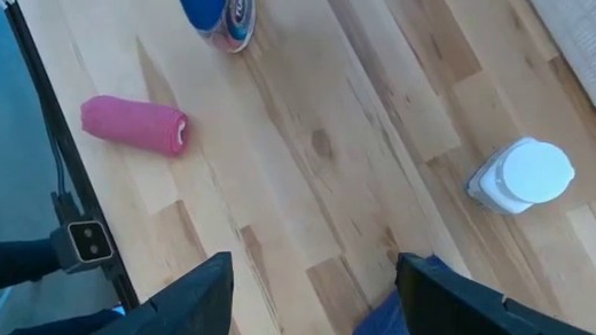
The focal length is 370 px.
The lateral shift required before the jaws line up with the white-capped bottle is 5.7 inches right.
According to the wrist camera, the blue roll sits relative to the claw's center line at 5.9 inches down.
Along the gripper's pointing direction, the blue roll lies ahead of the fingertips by 6.1 inches.
